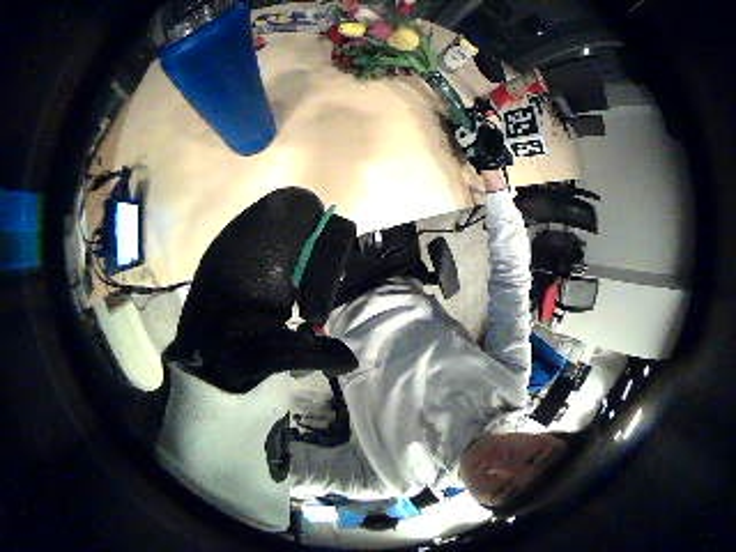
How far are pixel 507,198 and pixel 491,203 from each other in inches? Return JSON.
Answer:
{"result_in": 1.7}
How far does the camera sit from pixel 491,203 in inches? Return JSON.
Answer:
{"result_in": 15.1}
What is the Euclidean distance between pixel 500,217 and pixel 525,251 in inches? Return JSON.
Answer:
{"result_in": 4.2}
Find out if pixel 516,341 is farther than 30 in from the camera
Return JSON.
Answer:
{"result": false}
